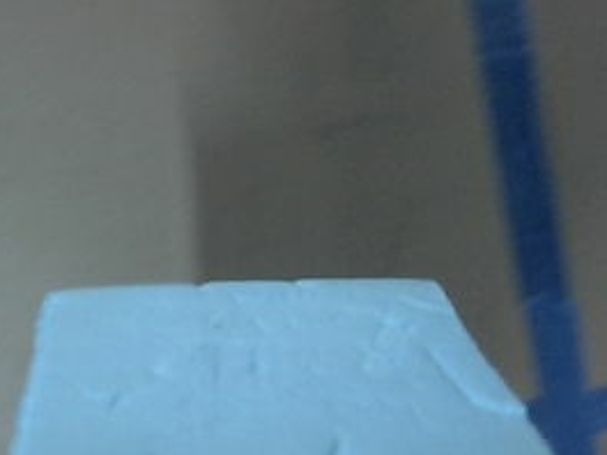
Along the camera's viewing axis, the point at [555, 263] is 21.7 centimeters out.
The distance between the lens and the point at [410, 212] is 21.3 centimeters.
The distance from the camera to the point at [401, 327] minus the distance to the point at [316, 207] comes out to -6.5 centimeters.
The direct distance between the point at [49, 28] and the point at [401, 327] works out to 9.5 centimeters.
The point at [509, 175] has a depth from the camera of 21.2 centimeters.
